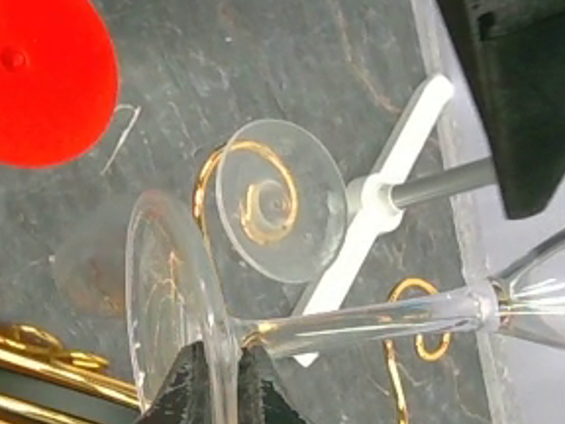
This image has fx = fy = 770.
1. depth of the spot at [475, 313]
Somewhere near 183 mm.
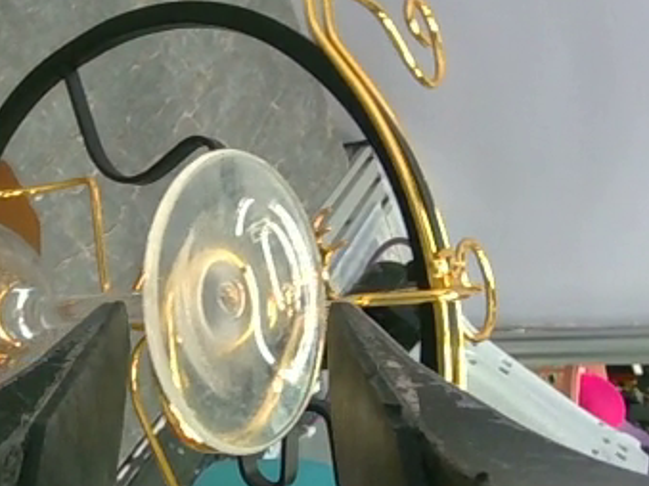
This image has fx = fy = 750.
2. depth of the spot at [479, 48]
Somewhere near 800 mm.
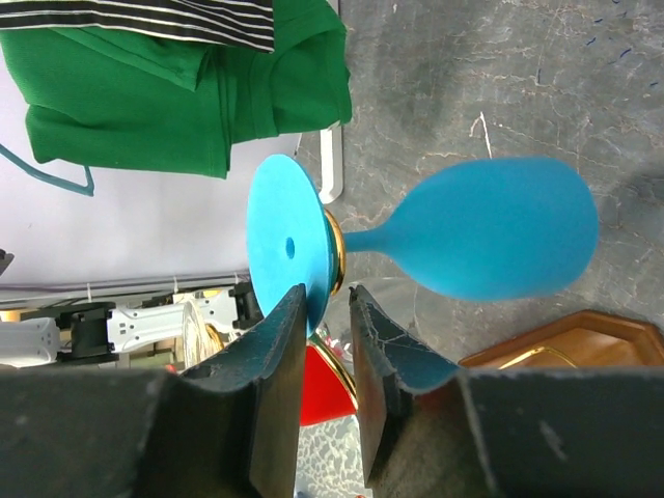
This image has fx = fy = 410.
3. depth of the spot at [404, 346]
Somewhere near 90 mm.
